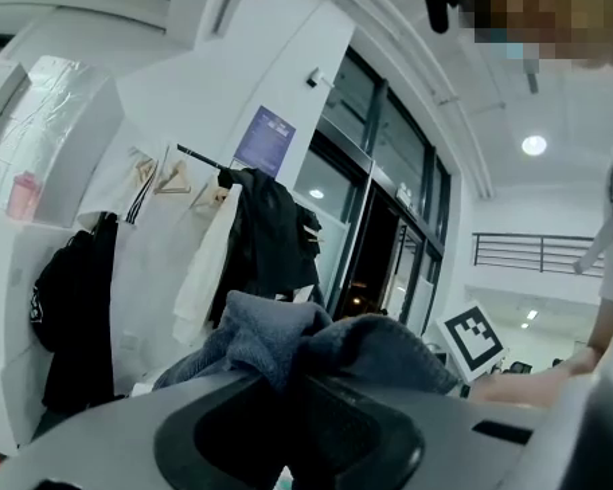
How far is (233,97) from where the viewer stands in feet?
3.662

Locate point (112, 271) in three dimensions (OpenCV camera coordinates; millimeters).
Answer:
(-762, 87, 587)

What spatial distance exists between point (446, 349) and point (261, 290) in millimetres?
678

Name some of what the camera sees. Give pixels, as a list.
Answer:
- cloth [303,340]

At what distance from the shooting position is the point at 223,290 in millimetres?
945

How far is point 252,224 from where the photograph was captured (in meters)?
0.802

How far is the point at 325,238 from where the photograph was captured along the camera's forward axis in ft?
6.539

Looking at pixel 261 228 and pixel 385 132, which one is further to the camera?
pixel 385 132

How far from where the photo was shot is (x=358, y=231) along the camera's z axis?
2.095m

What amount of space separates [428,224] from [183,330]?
144.57 inches

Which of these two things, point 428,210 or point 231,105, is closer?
point 231,105

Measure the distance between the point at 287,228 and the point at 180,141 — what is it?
0.782 m

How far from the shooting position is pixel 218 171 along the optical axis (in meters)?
0.924

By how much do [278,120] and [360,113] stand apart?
182.2 centimetres

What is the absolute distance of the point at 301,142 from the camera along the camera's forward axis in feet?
4.623

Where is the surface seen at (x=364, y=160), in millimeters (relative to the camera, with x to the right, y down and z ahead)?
(656, -944, 2203)

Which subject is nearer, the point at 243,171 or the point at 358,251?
the point at 243,171

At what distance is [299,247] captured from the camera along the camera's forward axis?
3.038 feet
